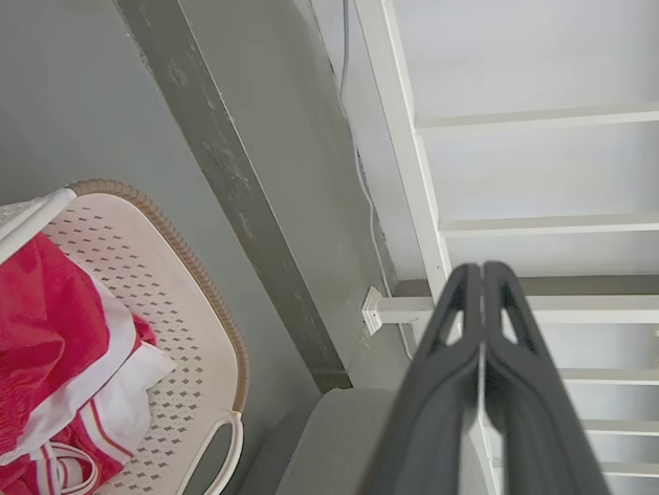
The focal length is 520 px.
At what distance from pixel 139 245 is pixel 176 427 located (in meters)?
0.193

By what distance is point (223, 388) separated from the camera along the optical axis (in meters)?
0.579

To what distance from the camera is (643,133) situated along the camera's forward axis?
83.6 centimetres

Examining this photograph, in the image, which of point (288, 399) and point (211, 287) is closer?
point (211, 287)

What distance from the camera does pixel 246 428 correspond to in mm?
804

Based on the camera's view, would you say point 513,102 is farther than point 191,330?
Yes

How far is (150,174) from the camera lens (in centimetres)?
67.5

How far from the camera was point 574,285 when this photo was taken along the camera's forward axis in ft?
3.628

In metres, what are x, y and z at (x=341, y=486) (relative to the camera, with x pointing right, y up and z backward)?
(0.015, -0.300, -0.656)

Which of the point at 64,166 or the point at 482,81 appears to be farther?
the point at 482,81

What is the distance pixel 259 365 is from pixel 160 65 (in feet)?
1.457

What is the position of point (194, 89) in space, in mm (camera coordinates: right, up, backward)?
(-158, 192, -678)

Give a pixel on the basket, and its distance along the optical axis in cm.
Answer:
(154, 310), 57.4 cm

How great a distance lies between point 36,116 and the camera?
55.3 cm

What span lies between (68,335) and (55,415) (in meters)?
0.073

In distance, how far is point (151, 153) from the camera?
0.676m

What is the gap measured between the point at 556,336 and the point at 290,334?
2.076ft

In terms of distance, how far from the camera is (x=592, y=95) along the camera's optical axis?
840 millimetres
